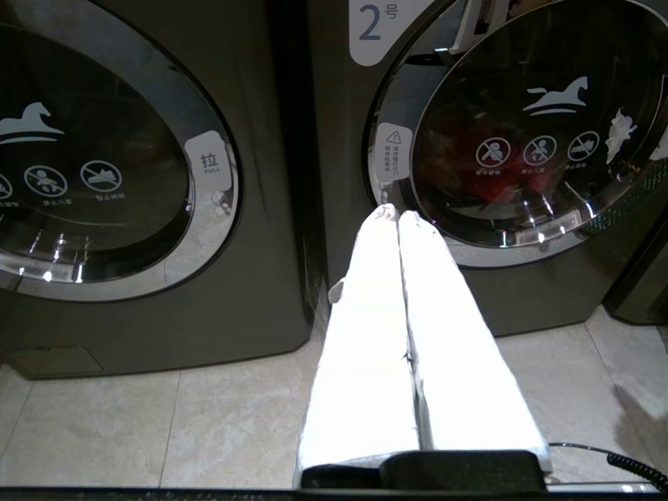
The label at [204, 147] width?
I'd say 54 millimeters.
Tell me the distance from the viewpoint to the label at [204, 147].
Depth: 648 millimeters.
